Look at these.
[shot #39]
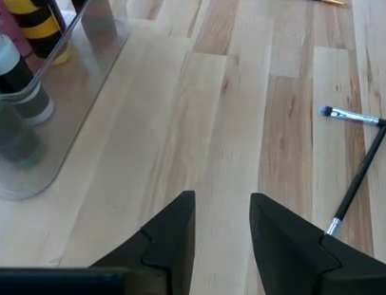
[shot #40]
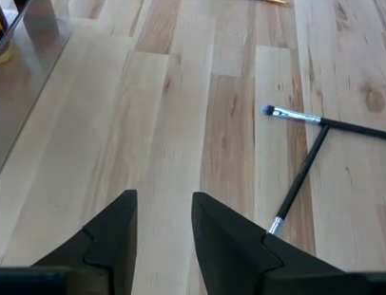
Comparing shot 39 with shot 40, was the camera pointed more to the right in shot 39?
no
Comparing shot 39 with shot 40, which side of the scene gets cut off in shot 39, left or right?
right
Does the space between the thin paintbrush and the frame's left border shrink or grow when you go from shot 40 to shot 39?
grow
